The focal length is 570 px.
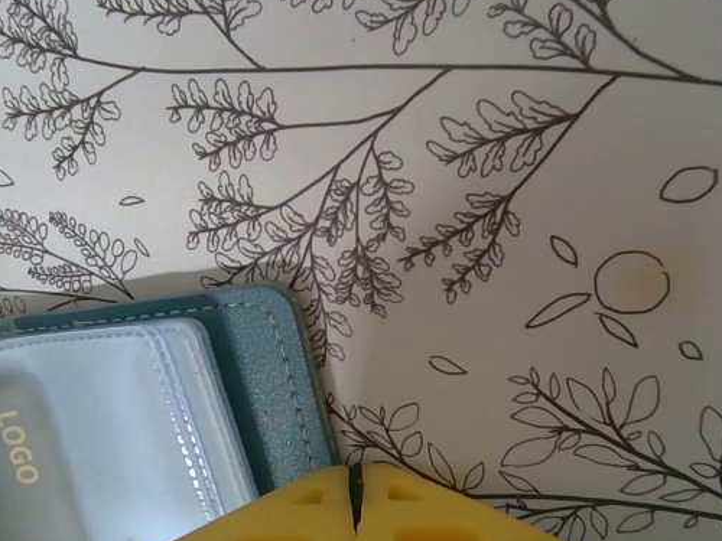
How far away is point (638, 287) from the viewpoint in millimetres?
74

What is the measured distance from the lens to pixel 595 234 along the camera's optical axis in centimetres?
7.4

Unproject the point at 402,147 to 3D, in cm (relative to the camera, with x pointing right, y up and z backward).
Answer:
(0.6, 1.7, -7.9)

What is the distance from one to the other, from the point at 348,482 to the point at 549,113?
5.8cm

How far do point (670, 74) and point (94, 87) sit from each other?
84mm

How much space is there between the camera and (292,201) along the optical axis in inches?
3.37

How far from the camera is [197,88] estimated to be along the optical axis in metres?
0.086

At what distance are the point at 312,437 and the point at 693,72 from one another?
74 mm

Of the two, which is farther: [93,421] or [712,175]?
[93,421]

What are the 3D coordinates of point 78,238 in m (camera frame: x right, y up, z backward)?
(-0.051, 0.006, -0.099)

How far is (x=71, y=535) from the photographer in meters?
0.108

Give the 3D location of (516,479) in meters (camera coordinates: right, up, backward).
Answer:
(0.024, -0.032, -0.086)

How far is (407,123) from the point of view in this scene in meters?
0.078

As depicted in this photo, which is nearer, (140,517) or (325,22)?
(325,22)

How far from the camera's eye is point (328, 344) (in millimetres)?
90

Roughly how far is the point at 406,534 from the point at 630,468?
0.035 metres

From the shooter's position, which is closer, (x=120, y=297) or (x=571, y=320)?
(x=571, y=320)

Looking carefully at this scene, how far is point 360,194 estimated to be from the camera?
0.270 feet

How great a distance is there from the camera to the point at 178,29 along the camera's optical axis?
0.084 metres

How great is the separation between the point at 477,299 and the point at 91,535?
8.8cm

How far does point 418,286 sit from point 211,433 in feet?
0.144
